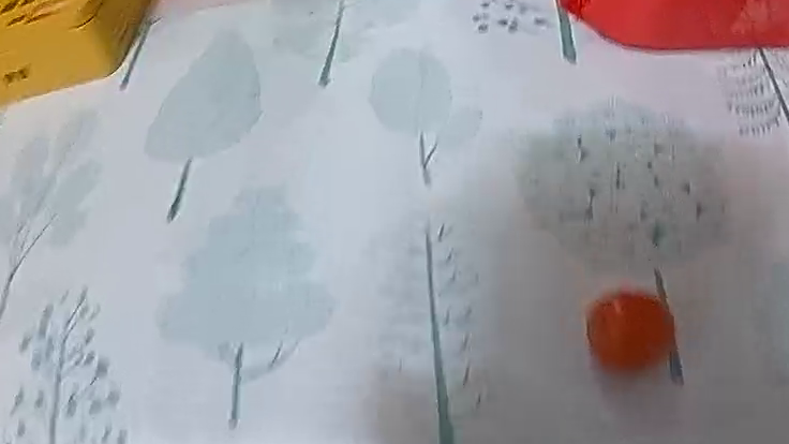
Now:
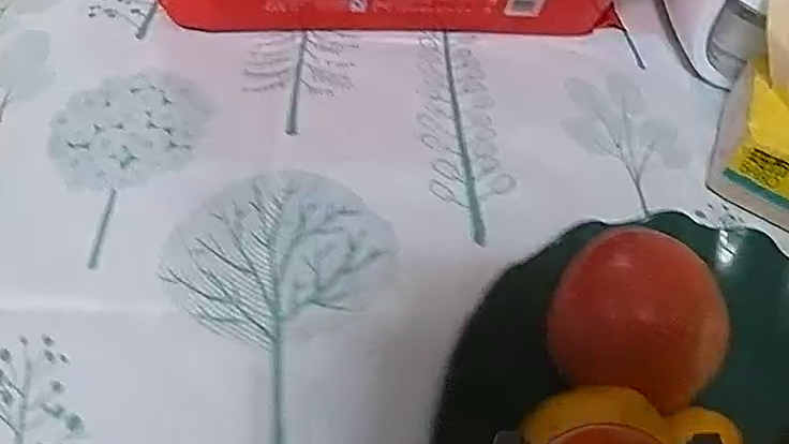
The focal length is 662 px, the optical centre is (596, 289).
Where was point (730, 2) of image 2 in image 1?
out of view
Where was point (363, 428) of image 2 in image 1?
out of view
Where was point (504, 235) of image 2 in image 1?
out of view
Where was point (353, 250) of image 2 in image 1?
out of view
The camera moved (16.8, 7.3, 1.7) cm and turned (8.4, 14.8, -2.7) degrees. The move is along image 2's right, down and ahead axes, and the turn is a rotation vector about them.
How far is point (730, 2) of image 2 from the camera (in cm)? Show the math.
Same point in image 1: out of view, so can't triangulate
Depth by eye ≈ 37.9 cm
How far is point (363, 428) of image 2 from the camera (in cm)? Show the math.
Same point in image 1: out of view, so can't triangulate
Depth by eye ≈ 21.9 cm
